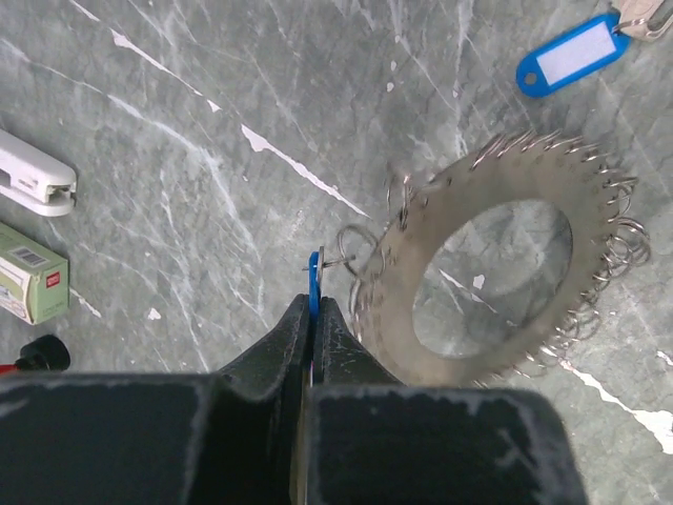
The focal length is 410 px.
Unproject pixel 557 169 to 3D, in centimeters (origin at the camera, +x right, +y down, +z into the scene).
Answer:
(11.1, -4.2, 20.4)

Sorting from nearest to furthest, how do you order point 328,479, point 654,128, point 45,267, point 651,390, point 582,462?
point 328,479 < point 654,128 < point 651,390 < point 582,462 < point 45,267

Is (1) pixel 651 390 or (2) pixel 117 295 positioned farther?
(2) pixel 117 295

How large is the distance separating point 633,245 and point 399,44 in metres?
0.160

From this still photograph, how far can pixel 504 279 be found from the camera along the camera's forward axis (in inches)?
9.26

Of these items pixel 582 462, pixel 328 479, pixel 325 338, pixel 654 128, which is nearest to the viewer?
pixel 328 479

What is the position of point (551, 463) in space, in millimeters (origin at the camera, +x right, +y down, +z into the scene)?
(16, 16, 31)

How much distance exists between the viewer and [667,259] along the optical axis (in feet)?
0.670

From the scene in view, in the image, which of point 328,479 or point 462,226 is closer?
point 328,479

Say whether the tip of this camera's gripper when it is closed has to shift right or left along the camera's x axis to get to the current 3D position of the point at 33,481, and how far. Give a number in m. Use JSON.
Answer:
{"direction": "left", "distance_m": 0.023}

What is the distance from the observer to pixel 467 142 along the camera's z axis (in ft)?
0.726

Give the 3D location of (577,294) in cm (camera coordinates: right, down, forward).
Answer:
(13.2, 2.1, 22.3)

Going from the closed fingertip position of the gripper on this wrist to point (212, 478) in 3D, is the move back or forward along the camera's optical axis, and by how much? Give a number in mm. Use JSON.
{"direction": "back", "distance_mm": 112}

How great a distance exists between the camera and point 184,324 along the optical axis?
0.335 metres

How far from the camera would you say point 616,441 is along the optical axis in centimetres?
24.0

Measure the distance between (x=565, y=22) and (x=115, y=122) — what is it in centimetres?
29.1

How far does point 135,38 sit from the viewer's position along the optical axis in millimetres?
274

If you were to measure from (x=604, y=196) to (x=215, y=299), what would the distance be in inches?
10.25

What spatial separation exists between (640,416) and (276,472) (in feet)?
0.833

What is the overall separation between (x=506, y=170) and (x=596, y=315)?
0.311ft

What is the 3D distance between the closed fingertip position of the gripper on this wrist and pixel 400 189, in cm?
11.4

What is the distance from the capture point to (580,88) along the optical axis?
196 millimetres

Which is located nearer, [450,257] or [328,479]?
[328,479]

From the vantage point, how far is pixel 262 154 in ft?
0.872

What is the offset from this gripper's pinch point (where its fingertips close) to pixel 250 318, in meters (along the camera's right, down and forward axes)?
(-0.065, 0.028, 0.160)

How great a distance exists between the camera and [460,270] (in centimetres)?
24.3

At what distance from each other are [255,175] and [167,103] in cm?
8.0
